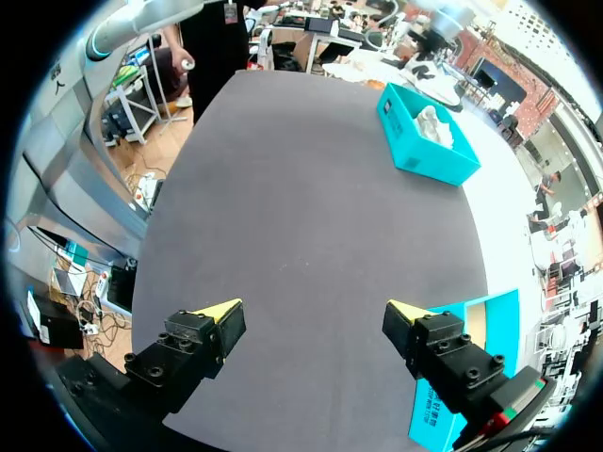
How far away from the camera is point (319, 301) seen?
0.363 metres

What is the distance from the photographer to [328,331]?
1.121 feet

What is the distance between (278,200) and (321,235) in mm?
125

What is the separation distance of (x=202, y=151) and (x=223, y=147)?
65 millimetres

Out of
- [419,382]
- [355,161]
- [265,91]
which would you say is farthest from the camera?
[265,91]

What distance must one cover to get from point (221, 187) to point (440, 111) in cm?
90.0

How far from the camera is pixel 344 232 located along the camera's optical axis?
43.1 cm

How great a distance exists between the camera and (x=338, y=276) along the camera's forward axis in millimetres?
389

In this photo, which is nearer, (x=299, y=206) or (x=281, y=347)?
(x=281, y=347)

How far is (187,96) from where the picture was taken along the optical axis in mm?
1567

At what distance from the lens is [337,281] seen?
0.385 meters

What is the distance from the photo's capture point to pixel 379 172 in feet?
1.719

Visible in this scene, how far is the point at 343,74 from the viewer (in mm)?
1529

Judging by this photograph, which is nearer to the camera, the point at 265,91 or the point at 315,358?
the point at 315,358

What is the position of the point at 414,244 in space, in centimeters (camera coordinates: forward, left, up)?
(45.3, -24.6, -3.2)

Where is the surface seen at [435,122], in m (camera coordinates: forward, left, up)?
(0.560, -0.450, 0.407)

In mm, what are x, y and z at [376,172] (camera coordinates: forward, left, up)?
(522, -171, 165)

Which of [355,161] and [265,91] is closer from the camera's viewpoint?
[355,161]

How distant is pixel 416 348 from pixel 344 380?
1.113ft

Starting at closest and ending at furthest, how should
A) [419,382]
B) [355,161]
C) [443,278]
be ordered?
[419,382] → [443,278] → [355,161]

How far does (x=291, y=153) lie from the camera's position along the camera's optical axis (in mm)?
493

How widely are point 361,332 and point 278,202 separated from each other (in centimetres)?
32.6

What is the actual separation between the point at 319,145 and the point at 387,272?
1.256ft
